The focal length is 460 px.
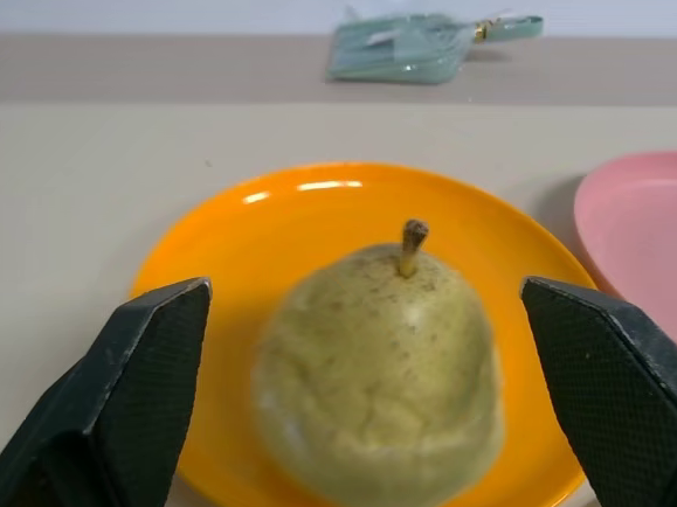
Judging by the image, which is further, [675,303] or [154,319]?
[675,303]

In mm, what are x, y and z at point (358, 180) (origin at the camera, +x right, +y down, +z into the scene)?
(11, -43, 272)

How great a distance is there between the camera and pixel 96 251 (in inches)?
9.19

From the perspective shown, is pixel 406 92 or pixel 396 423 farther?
pixel 406 92

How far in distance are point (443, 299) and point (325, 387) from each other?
36mm

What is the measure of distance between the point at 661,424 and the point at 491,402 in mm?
67

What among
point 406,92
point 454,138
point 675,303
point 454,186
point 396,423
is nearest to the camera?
point 396,423

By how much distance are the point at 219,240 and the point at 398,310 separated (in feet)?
0.463

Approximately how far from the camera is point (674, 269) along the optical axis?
9.48 inches

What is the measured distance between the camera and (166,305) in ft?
0.256

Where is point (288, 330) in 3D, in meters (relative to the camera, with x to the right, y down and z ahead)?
(-0.014, 0.021, 0.126)

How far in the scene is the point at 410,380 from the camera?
107 mm

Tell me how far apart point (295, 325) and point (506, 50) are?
1.620 ft

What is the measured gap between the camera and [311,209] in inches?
10.10

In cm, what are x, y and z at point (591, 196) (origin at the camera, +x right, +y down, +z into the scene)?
(14.4, -3.3, 26.7)

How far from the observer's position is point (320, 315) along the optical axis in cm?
11.7

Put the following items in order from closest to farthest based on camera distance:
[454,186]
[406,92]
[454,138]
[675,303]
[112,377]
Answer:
[112,377] < [675,303] < [454,186] < [454,138] < [406,92]

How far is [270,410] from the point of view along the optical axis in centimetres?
12.9

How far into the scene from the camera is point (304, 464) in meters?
0.121

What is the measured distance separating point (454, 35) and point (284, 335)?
43.4cm

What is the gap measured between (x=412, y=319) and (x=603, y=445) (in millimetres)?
44

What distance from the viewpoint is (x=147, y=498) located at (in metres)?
0.067

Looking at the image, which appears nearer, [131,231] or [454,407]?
[454,407]
